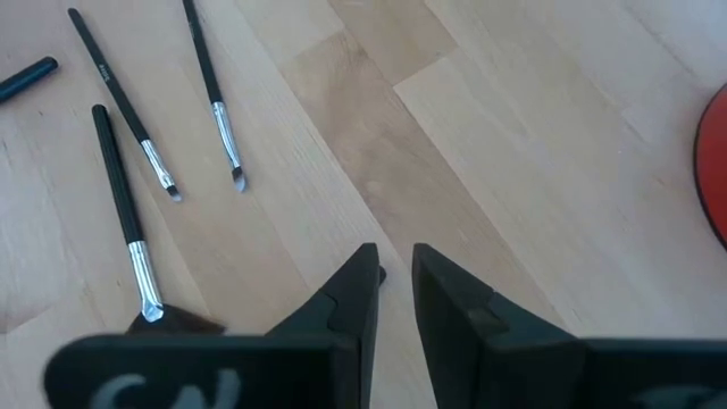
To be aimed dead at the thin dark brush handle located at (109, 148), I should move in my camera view up.
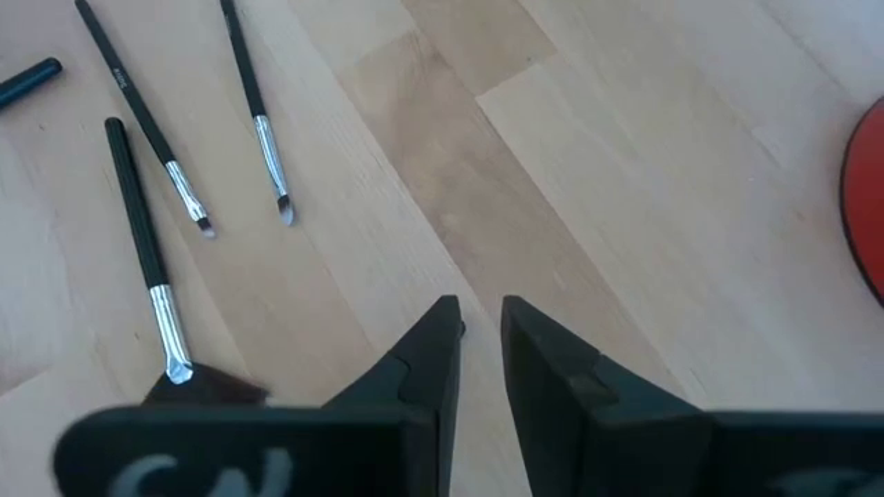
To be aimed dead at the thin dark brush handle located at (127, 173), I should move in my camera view up.
